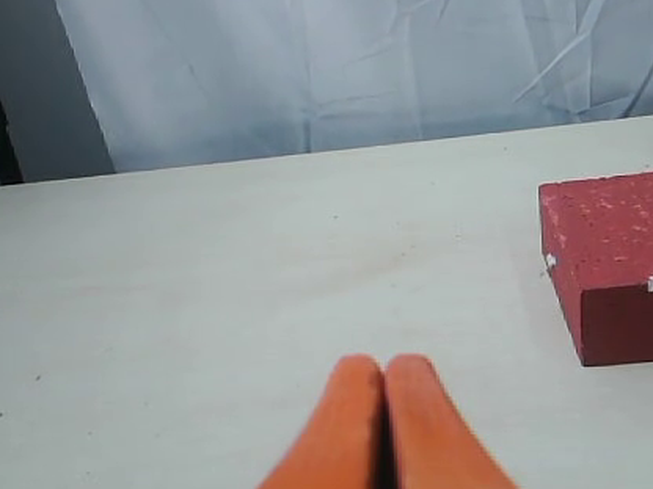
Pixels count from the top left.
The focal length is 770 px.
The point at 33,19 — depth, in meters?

Estimated at 0.72 meters.

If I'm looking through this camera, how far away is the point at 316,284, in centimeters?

Somewhere near 51 centimeters.

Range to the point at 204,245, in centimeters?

Roughly 58 centimeters.

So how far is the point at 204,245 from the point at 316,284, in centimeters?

11 centimeters

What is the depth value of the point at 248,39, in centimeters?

About 69 centimeters from the camera.

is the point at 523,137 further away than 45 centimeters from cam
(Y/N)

Y

